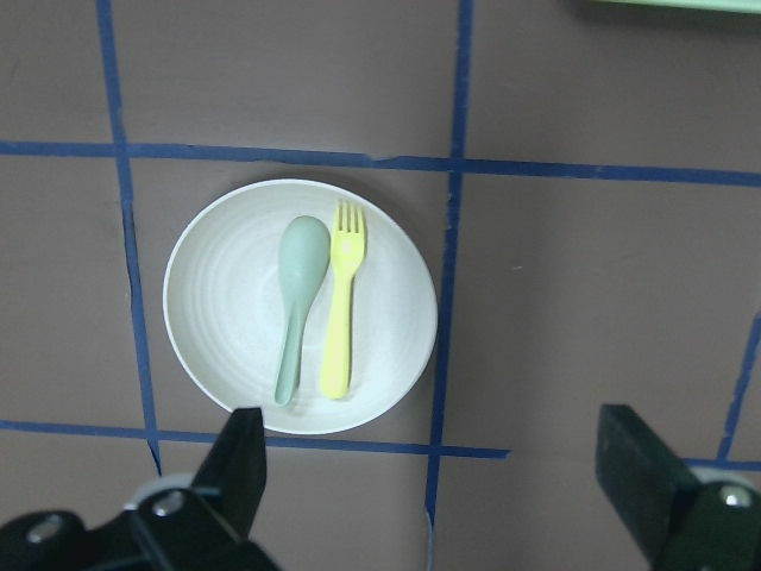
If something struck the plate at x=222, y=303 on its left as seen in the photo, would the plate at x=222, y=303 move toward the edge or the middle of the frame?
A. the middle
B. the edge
A

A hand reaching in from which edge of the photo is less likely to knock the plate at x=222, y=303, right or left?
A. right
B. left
A

